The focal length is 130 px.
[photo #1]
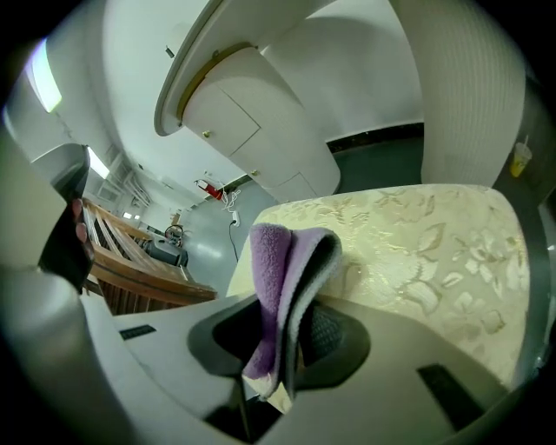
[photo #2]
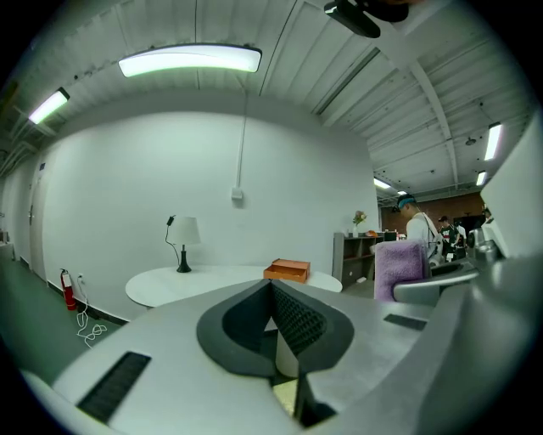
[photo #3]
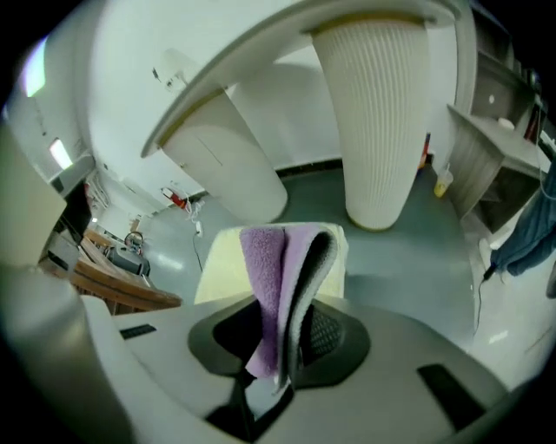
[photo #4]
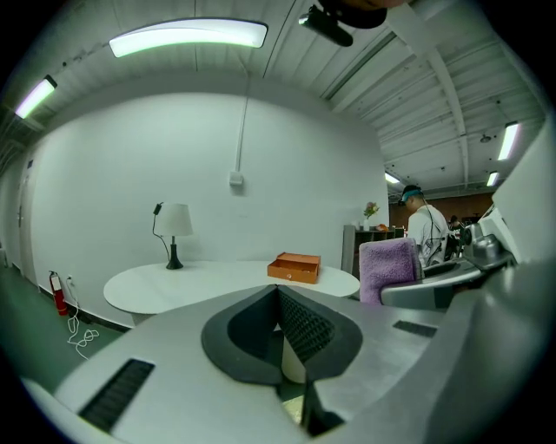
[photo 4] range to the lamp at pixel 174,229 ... 0.550 m
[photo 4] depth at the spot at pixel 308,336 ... 0.061 m
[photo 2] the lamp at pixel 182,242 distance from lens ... 0.664 m
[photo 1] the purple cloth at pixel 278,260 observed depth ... 0.084 m
